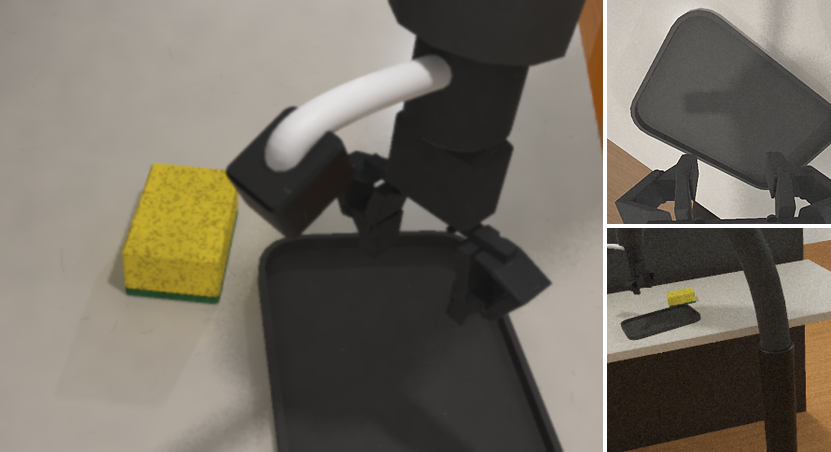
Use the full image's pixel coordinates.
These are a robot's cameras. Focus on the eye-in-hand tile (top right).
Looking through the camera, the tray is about 24.4 centimetres away.
